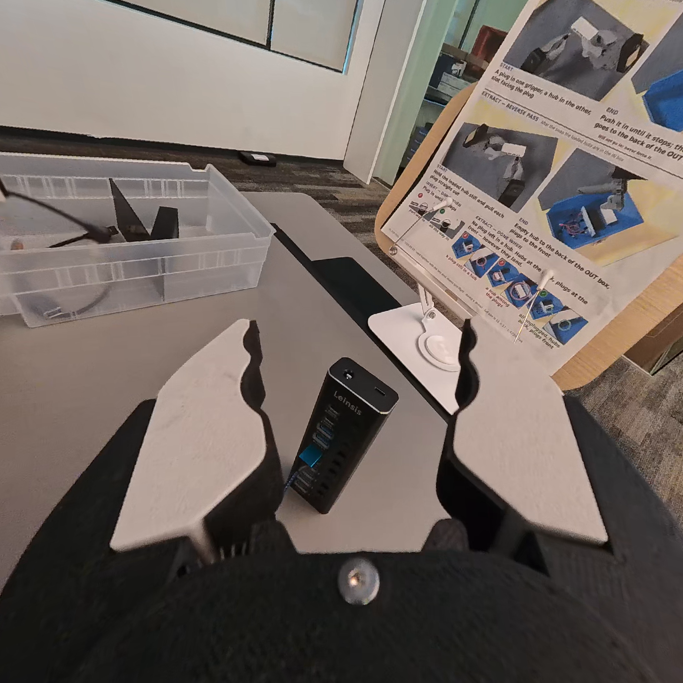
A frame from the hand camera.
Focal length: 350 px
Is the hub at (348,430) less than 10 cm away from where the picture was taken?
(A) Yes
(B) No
(B) No

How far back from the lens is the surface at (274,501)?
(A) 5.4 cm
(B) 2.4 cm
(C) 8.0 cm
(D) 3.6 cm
(C) 8.0 cm

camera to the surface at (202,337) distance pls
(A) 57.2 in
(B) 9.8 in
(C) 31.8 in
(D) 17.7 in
(D) 17.7 in

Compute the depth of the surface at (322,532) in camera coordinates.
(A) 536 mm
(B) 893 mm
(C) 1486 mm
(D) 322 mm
(D) 322 mm

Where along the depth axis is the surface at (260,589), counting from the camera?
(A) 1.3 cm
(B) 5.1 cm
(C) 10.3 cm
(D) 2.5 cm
(B) 5.1 cm

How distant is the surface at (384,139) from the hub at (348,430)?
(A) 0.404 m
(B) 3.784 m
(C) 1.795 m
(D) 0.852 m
(B) 3.784 m

